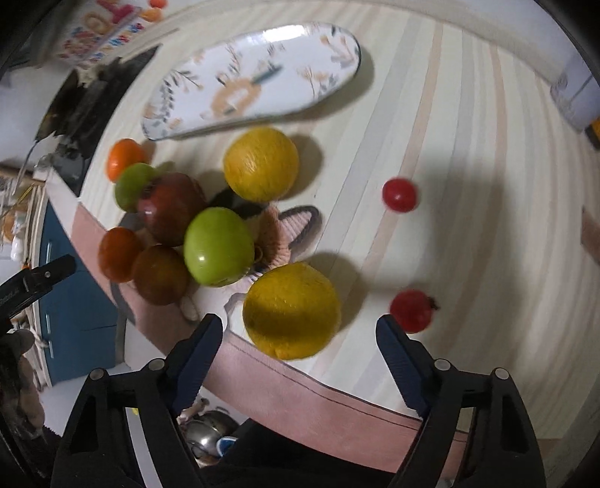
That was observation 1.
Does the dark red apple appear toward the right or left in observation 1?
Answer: Left
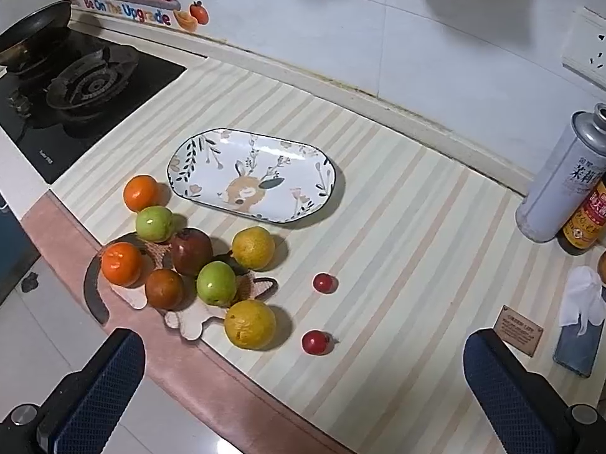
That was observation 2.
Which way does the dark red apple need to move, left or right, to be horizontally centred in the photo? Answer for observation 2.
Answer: Right
